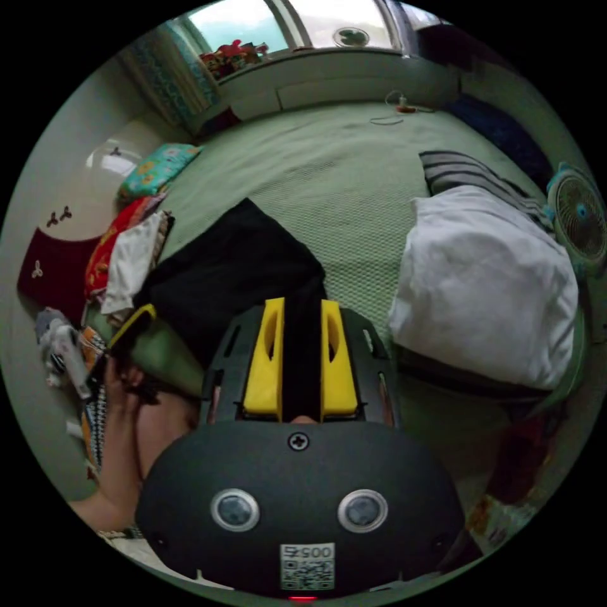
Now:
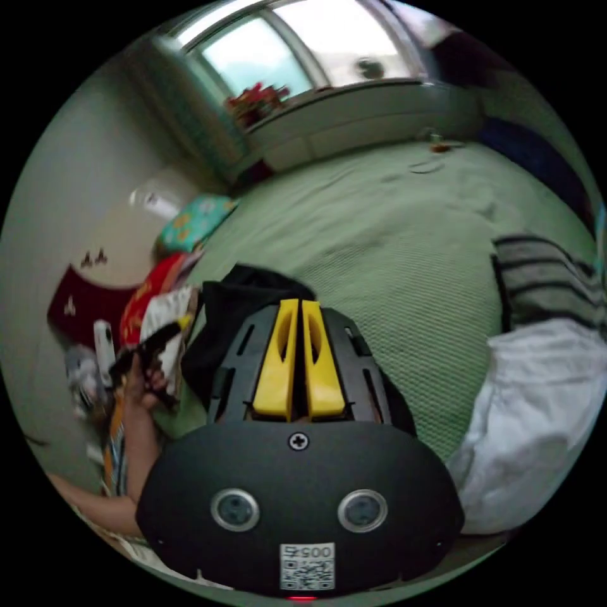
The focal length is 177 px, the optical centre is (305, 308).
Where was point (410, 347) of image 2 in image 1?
[354, 220]
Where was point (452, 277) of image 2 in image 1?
[390, 182]
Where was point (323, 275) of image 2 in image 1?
[285, 185]
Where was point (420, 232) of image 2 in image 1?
[368, 158]
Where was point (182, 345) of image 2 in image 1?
[152, 262]
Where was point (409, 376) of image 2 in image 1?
[354, 237]
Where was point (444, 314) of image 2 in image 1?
[382, 201]
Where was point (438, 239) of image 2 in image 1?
[382, 162]
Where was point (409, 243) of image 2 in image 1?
[357, 164]
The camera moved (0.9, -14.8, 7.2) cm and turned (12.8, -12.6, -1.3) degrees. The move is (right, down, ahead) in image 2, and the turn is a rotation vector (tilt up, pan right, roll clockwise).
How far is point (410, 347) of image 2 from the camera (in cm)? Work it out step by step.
In image 1: (354, 220)
Lens distortion: too large to triangulate
Depth by eye ≈ 22.5 cm
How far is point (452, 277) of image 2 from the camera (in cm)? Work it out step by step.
In image 1: (390, 182)
Lens distortion: too large to triangulate
Depth by eye ≈ 24.1 cm
